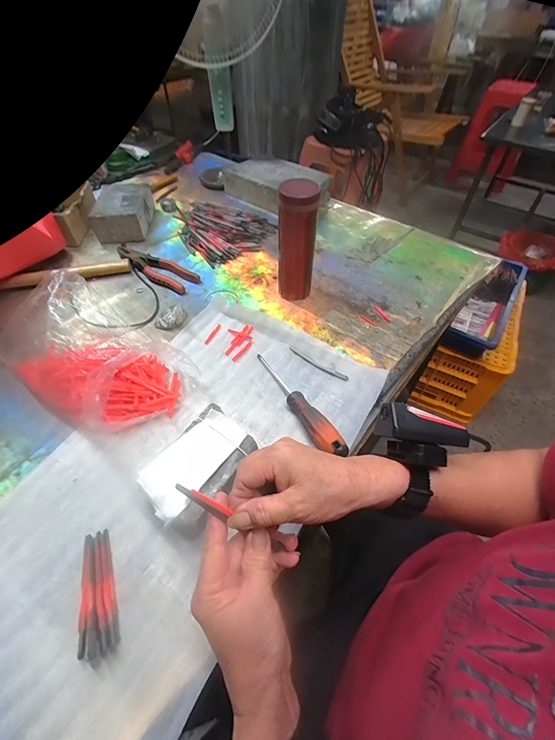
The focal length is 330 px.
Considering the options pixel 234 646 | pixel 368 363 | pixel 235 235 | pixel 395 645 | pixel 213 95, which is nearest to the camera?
pixel 234 646

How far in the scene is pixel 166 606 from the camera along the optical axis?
31.8 centimetres

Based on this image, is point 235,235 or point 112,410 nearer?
point 112,410

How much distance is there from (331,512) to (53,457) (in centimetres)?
36.4

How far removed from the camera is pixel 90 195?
755 mm

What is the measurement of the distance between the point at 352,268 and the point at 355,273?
15mm

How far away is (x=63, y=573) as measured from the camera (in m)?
0.338

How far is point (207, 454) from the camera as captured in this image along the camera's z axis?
1.209 feet

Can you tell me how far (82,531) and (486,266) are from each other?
2.639 ft

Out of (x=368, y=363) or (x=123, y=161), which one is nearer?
(x=368, y=363)

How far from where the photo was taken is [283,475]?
0.247 metres

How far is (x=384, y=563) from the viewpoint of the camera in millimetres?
411

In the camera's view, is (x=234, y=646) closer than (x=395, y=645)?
Yes

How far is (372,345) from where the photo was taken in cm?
53.3

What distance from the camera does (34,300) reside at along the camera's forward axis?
0.496 meters

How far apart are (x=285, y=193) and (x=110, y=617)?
0.532 metres

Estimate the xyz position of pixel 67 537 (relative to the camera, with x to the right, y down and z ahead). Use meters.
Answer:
(-0.228, 0.181, 0.359)

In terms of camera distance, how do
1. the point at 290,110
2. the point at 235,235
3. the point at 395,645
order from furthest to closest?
the point at 290,110
the point at 235,235
the point at 395,645

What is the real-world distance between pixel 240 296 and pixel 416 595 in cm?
50.0

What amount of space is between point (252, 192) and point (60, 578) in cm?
83.3

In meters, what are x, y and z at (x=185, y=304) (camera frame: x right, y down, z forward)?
(-0.167, -0.118, 0.598)

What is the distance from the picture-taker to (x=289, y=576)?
400 millimetres

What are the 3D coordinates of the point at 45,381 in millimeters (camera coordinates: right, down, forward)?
(-316, 15, 450)
